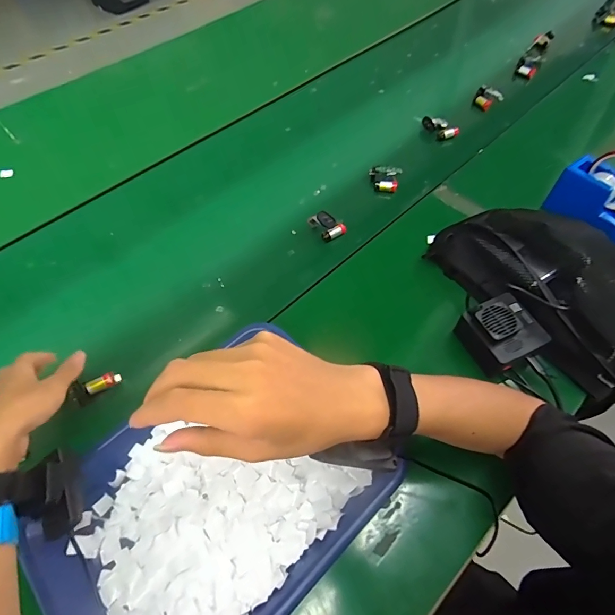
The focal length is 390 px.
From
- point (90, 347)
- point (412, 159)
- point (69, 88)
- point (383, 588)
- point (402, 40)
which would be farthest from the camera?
point (402, 40)

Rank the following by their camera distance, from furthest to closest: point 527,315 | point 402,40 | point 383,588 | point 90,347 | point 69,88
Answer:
point 402,40
point 69,88
point 90,347
point 527,315
point 383,588

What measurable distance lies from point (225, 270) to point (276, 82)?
0.497 m

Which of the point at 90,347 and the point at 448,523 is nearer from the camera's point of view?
the point at 448,523

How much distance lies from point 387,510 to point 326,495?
0.067 metres

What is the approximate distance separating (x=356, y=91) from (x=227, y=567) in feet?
2.856

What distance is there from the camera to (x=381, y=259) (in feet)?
1.918

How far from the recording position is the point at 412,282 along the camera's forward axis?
57.7 cm

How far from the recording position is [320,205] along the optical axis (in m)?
0.659

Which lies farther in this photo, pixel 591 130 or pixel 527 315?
pixel 591 130

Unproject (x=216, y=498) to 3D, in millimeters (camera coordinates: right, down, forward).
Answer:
(-94, 198, 402)

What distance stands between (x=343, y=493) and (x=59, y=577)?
0.279 meters

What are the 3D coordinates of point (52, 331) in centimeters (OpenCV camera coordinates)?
(-35.4, 3.3, 54.1)

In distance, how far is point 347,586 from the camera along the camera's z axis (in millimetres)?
371

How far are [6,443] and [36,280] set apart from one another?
341mm

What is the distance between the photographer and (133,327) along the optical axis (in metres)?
0.540

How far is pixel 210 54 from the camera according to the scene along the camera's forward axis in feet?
2.818

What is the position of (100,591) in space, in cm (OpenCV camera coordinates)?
(-19.4, 26.7, 36.6)

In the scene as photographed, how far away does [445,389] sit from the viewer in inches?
12.78

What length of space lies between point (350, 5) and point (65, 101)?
0.751 m

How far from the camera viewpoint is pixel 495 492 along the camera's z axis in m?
0.376

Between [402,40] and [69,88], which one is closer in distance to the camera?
[69,88]

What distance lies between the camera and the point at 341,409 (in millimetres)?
258
